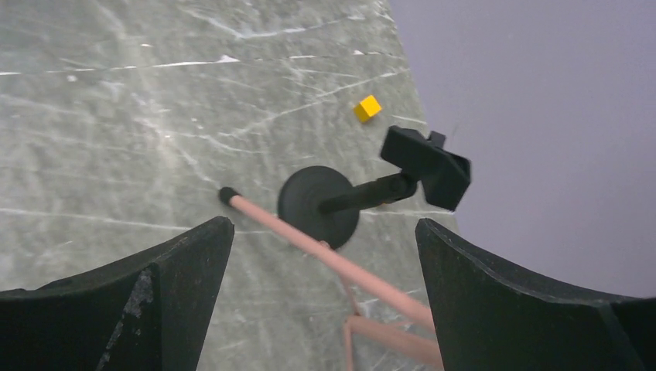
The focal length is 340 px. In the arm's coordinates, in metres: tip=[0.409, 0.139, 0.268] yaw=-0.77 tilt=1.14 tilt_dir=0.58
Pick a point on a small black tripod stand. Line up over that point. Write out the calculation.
Small black tripod stand: pixel (322, 202)
Spot straight below the gripper: (231, 245)
Error right in the picture ~ 0.101 m
Error up in the picture ~ 0.052 m
Picture right, in the arm's axes = (cos(yaw), sin(yaw)) = (cos(-0.77), sin(-0.77)) = (0.718, -0.696)
Picture up, in the arm's axes = (-sin(yaw), cos(yaw)) = (0.696, 0.718)
Move = error right * picture right + error up * picture up = 0.101 * (0.718, -0.696) + 0.052 * (0.696, 0.718) = (0.109, -0.033) m
Target = tip + move = (0.409, 0.139) + (0.109, -0.033) = (0.518, 0.106) m
Length of the move = sqrt(0.109**2 + (-0.033)**2) = 0.114 m
Lined up before moving (within 0.02 m)? 0.114 >= 0.02, so no
